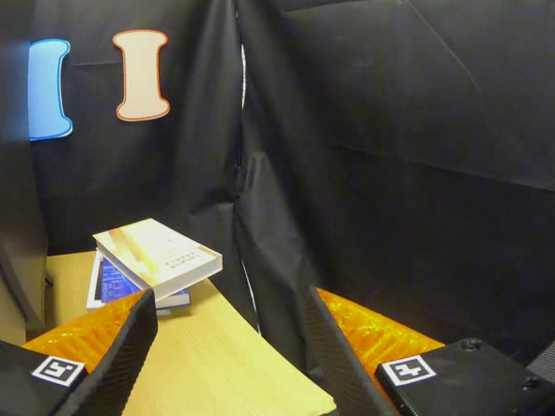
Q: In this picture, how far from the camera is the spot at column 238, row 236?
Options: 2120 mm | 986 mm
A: 986 mm
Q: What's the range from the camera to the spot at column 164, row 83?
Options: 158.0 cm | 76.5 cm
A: 76.5 cm
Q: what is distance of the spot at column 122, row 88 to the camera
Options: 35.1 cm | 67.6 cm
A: 67.6 cm
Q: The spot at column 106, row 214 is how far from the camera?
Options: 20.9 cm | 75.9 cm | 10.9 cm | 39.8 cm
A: 75.9 cm
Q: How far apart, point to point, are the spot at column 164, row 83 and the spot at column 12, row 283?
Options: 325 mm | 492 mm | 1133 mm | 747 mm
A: 747 mm
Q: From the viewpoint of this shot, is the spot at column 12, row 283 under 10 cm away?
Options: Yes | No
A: No
